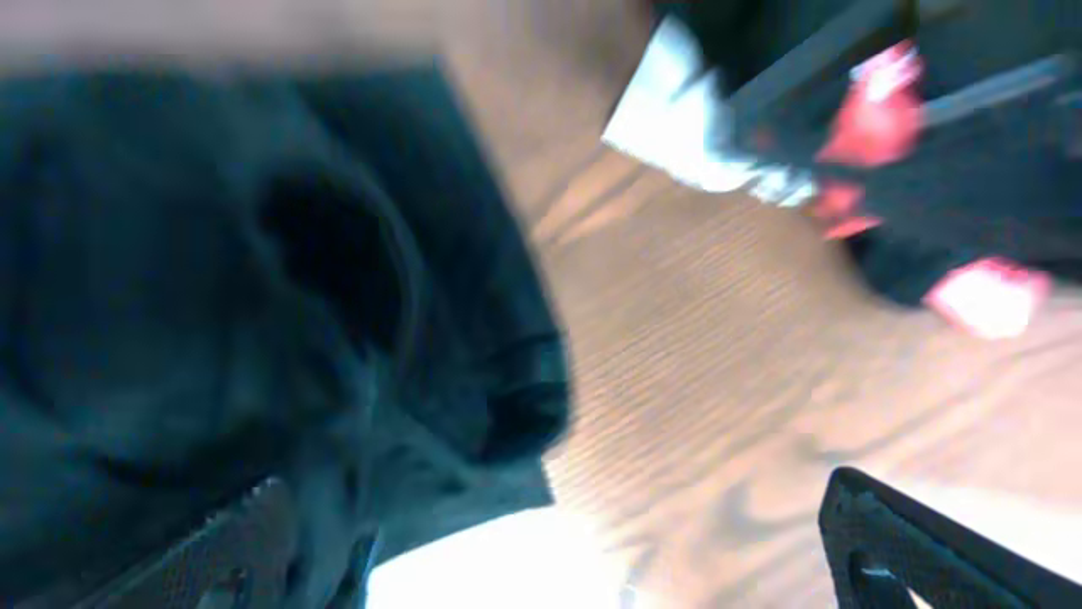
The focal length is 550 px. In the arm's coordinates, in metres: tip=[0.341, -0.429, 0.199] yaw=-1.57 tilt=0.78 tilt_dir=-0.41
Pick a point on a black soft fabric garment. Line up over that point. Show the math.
Black soft fabric garment: pixel (389, 352)
Spot straight below the gripper: (400, 462)
Offset right in the image ≈ -0.009 m
Offset up in the image ≈ 0.052 m
Image right, in the arm's axes = (cos(yaw), sin(yaw)) = (cos(-1.57), sin(-1.57)) = (0.001, -1.000)
Image up, in the arm's axes = (-sin(yaw), cos(yaw)) = (1.000, 0.001)
Move = offset right · image right + offset up · image up = -0.009 · (0.001, -1.000) + 0.052 · (1.000, 0.001) = (0.052, 0.009) m
Goal = tip + move = (0.341, -0.429) + (0.052, 0.009) = (0.393, -0.420) m
Length of the move = √(0.052² + 0.009²) = 0.053 m
Already lined up (within 0.02 m)? 0.053 ≥ 0.02, so no
